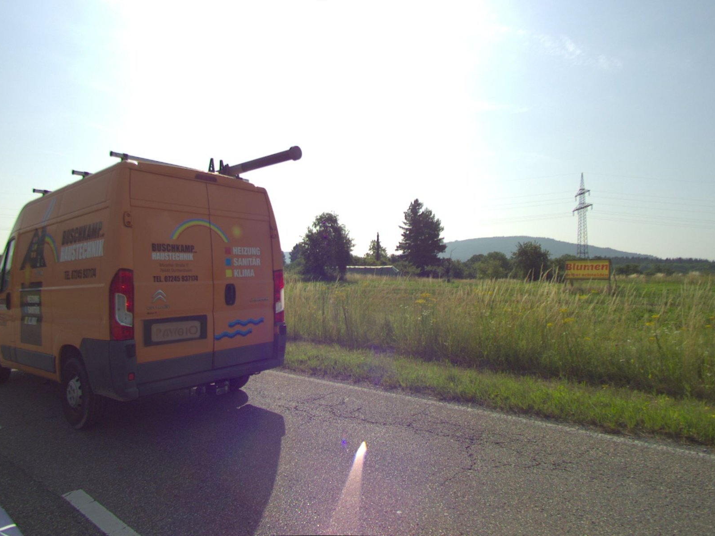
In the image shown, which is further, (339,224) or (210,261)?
(339,224)

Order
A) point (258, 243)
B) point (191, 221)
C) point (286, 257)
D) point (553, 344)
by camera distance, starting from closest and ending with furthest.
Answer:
point (191, 221) → point (258, 243) → point (286, 257) → point (553, 344)

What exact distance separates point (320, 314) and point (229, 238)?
1240 millimetres

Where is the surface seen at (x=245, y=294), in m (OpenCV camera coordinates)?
(-0.88, 0.20, 3.41)

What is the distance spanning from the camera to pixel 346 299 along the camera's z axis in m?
4.47

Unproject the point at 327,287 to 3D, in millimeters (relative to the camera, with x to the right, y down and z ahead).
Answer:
(-290, 179, 4238)

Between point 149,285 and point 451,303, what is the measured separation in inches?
238

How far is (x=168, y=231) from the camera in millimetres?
3146

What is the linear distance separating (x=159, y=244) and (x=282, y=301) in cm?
108

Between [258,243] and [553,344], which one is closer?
[258,243]

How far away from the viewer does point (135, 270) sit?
337 centimetres

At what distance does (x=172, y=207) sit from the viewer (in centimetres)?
315

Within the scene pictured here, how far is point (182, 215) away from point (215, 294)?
0.59 meters

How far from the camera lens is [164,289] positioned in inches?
123

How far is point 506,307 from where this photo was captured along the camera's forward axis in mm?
7022

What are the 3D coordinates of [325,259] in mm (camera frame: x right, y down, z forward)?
(-307, -77, 4260)

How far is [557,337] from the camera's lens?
685 centimetres

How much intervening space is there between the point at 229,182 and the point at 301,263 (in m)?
0.96

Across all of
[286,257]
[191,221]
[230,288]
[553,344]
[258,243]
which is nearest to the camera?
[191,221]

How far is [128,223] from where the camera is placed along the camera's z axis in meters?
3.47

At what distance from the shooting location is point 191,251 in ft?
9.97

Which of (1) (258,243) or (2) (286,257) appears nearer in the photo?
(1) (258,243)

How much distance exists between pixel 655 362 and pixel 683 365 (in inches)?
18.7
